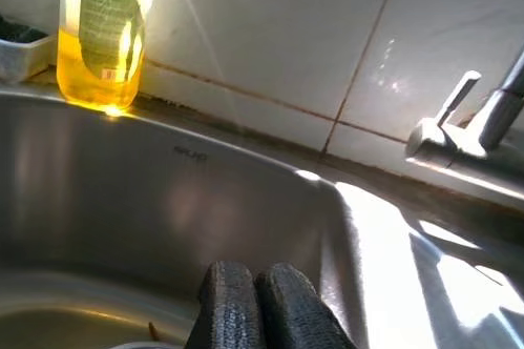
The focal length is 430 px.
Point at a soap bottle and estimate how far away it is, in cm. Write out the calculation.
Location: (101, 34)
Endpoints: (58, 47), (143, 53)
Size in pixels = √((143 − 58)² + (53 − 47)²) = 85 px
Physical size ≈ 7.1 cm
Distance from the camera = focal length × physical size / size in pixels = 430 × 7.1 / 85 = 35.9 cm
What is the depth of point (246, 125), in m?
0.420
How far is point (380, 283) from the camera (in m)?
0.334
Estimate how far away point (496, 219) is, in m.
0.389
